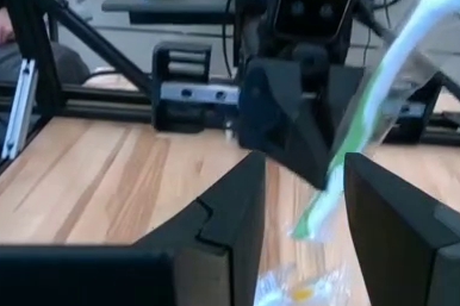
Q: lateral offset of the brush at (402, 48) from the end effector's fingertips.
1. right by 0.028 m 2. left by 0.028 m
1

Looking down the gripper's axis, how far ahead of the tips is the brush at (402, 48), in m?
0.015 m

